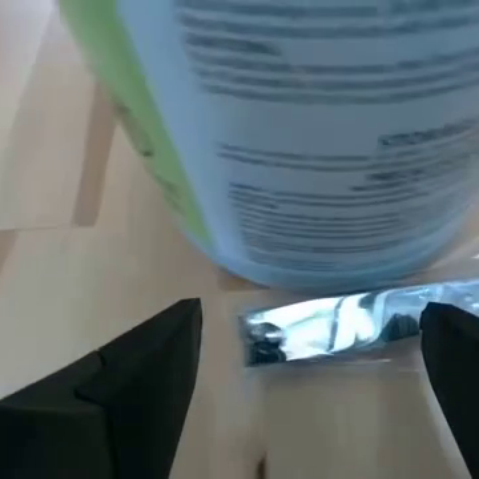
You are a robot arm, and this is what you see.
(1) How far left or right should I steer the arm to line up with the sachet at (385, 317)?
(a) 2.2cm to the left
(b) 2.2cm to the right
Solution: b
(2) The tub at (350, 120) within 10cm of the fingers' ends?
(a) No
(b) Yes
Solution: b
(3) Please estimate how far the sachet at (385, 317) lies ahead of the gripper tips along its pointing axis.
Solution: 0.9cm
